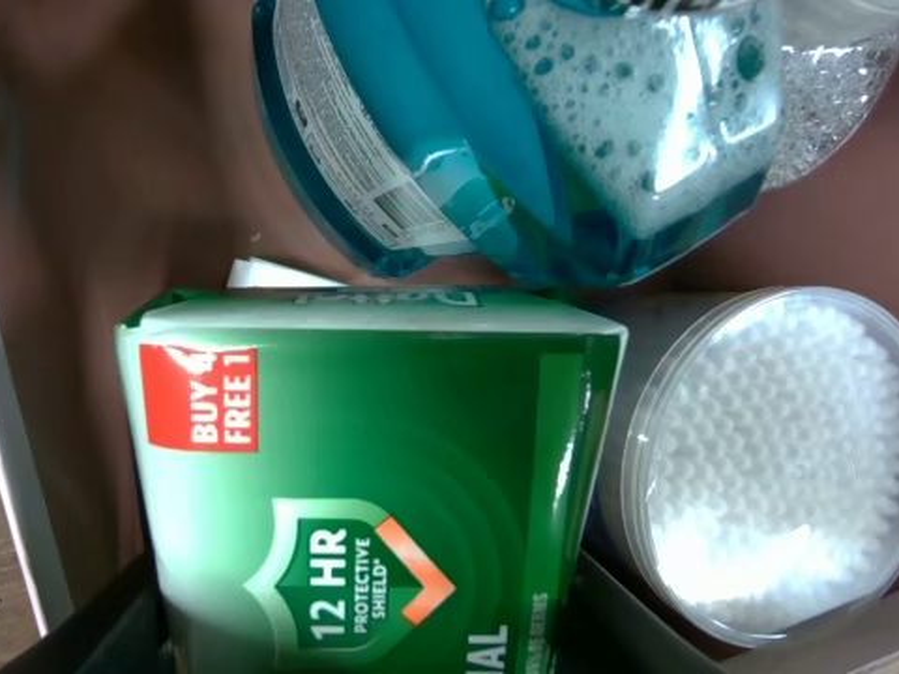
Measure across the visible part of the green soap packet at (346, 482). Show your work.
Real size ≈ 4.9 cm
Edge pixels: (141, 482), (592, 482)
Size in pixels = 592 − 141 = 451 px
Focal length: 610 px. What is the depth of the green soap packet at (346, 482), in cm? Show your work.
Distance = focal length × real size / size in pixels = 610 × 4.9 / 451 = 6.6 cm
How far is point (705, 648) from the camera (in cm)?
13.6
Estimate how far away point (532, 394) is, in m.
0.06
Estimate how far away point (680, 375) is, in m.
0.12
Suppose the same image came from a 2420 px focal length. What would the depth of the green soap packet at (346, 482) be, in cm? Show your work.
Distance = focal length × real size / size in pixels = 2420 × 4.9 / 451 = 26.3 cm
